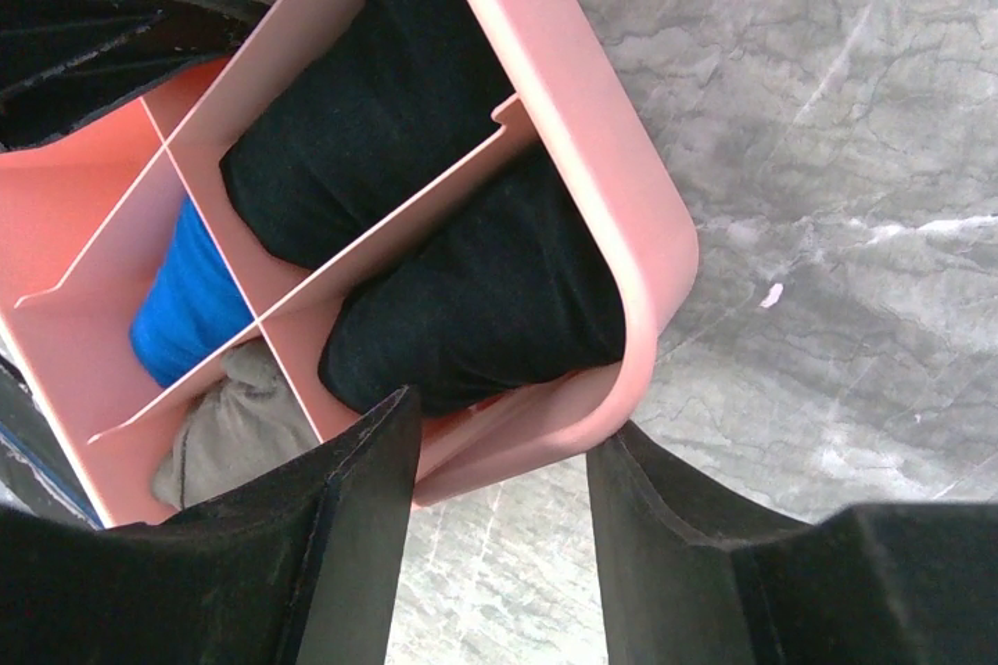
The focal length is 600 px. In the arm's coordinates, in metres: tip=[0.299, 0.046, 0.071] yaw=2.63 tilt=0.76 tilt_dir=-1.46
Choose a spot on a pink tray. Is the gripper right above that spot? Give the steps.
Pink tray: pixel (61, 211)
Where the gripper would land: (521, 390)
Gap right in the image ≈ -0.219 m
Gap up in the image ≈ 0.039 m
Image right, in the arm's axes = (cos(yaw), sin(yaw)) = (cos(2.63), sin(2.63)) = (-0.872, 0.490)
Image up, in the arm's axes = (-sin(yaw), cos(yaw)) = (-0.490, -0.872)
Move = gap right × image right + gap up × image up = -0.219 × (-0.872, 0.490) + 0.039 × (-0.490, -0.872) = (0.172, -0.141) m
Goal = tip + move = (0.299, 0.046) + (0.172, -0.141) = (0.471, -0.095) m
Length of the move = √(0.172² + (-0.141)²) = 0.222 m
Lined up (within 0.02 m)? 0.222 ≥ 0.02, so no
